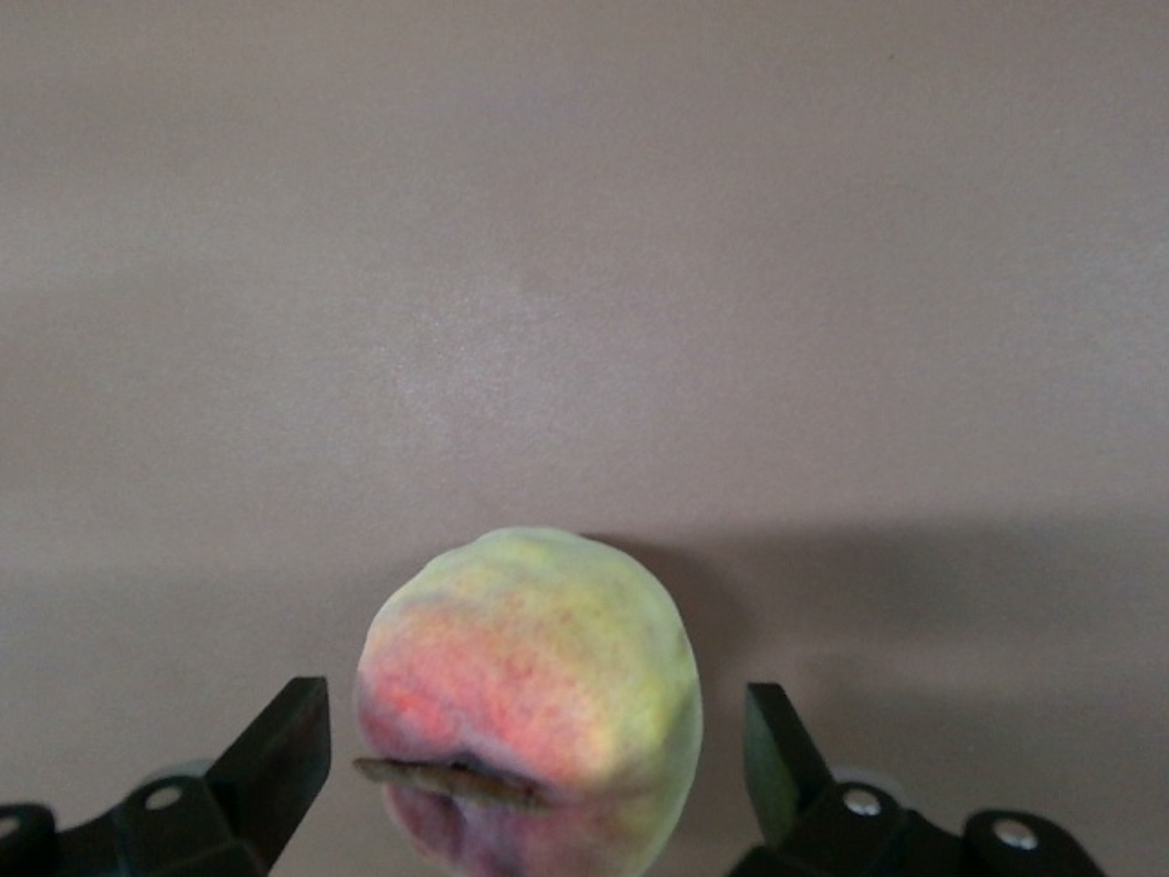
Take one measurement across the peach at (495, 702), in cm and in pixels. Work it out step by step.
Physical size ≈ 7.4 cm
Edge pixels: (355, 702), (700, 702)
Size in pixels = 700 - 355 = 345 px
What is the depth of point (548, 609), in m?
0.141
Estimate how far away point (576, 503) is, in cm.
20.4
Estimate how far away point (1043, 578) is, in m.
0.186
